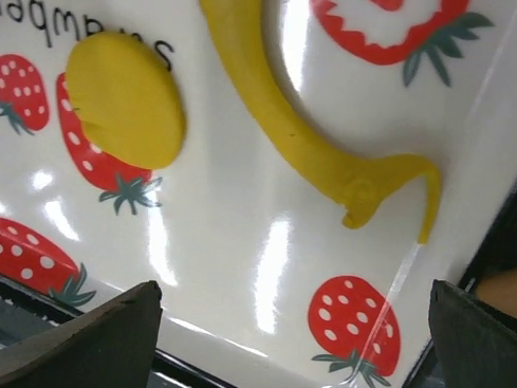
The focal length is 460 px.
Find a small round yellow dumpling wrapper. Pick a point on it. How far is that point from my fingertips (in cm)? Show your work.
Where the fingertips would meet: pixel (294, 291), depth: about 14.9 cm
Small round yellow dumpling wrapper: pixel (121, 84), depth: about 16.8 cm
Ahead = object depth - fingertip depth = 16.8 - 14.9 = 1.9 cm
Right of the fingertips: about -6.4 cm
Down from the fingertips: about -7.4 cm
Distance = sqrt(ahead^2 + right^2 + down^2) = sqrt(1.9^2 + (-6.4)^2 + (-7.4)^2) = 10.0 cm
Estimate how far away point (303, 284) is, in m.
0.196
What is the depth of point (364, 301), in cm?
18.8
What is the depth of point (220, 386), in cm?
25.4
